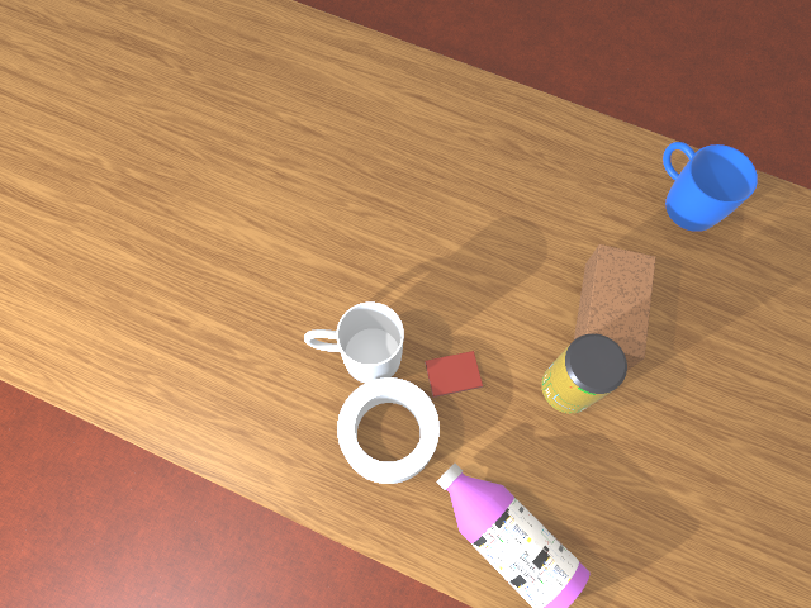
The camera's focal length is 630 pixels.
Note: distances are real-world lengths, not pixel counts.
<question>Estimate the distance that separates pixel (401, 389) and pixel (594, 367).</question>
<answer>21.6 cm</answer>
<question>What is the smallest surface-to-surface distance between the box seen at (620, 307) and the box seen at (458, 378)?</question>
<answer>11.9 cm</answer>
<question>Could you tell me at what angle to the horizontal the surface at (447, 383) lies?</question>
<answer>0°</answer>
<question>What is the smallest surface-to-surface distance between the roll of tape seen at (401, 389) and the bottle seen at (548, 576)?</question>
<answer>2.1 cm</answer>
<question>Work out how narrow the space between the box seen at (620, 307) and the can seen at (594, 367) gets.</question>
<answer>0.5 cm</answer>
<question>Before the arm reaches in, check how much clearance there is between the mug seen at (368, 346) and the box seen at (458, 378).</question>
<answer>3.0 cm</answer>
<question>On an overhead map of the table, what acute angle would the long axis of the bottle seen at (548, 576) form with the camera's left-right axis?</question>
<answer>45°</answer>
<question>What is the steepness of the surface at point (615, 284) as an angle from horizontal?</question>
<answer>0°</answer>
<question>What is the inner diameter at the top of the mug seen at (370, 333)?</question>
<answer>7.1 cm</answer>
